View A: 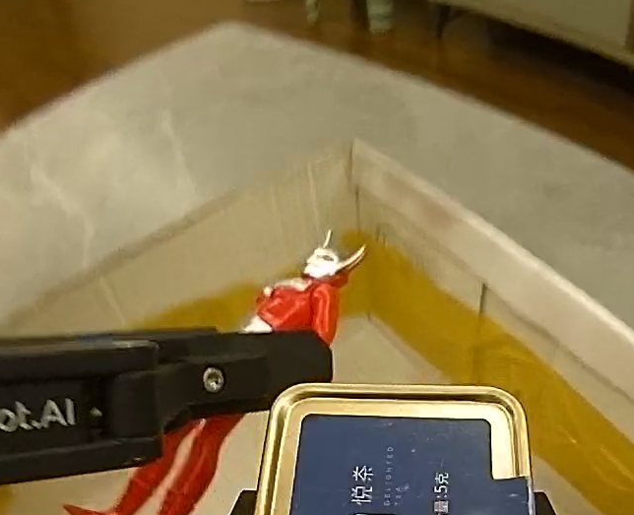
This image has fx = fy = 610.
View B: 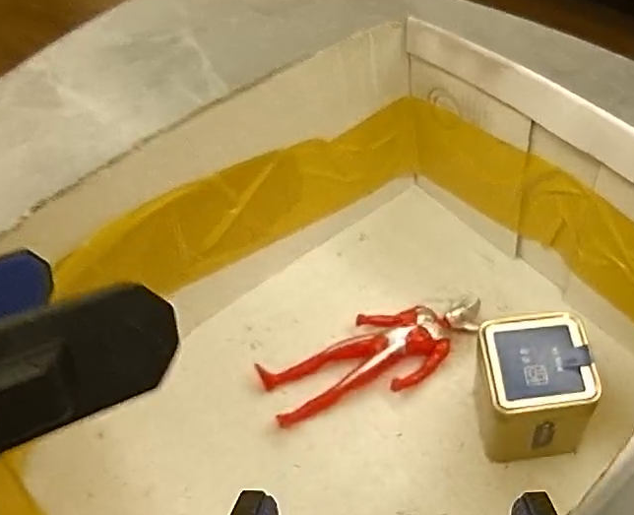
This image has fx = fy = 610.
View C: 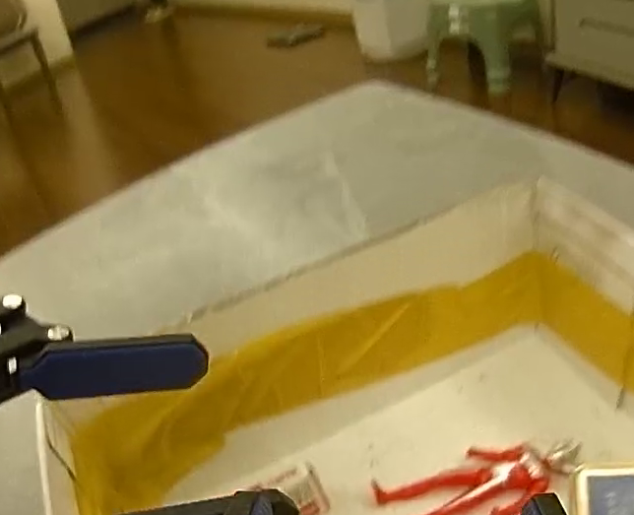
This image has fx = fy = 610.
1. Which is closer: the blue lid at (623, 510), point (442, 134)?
The blue lid at (623, 510)
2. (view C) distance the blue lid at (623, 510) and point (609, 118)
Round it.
1.72 m
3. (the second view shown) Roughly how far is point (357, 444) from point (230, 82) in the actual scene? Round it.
0.37 m
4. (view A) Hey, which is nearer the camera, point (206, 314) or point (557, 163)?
Point (206, 314)
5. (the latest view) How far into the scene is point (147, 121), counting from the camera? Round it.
2.56 m
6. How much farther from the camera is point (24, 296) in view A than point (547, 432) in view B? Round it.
0.20 m
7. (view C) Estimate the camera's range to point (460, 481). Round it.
0.31 m
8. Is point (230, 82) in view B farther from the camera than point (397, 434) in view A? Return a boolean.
True
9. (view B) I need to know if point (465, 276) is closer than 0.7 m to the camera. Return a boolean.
True
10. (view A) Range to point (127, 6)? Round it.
2.60 m
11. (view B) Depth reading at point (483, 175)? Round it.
0.33 m
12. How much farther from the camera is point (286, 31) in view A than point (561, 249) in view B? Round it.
1.70 m
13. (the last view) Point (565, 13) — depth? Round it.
1.58 m
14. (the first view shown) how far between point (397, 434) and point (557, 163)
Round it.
0.44 m
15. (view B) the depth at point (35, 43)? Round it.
1.96 m
